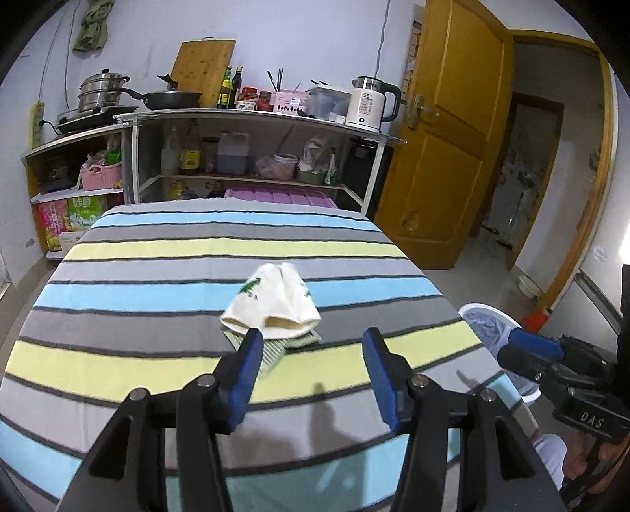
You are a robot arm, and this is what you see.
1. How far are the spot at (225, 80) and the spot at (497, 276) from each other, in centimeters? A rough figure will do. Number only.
251
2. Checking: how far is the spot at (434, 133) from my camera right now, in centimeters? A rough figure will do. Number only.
94
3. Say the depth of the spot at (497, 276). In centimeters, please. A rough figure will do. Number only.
174
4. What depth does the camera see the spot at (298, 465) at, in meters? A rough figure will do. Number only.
0.13
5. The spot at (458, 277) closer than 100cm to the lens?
no
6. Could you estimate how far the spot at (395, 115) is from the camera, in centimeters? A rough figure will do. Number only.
80
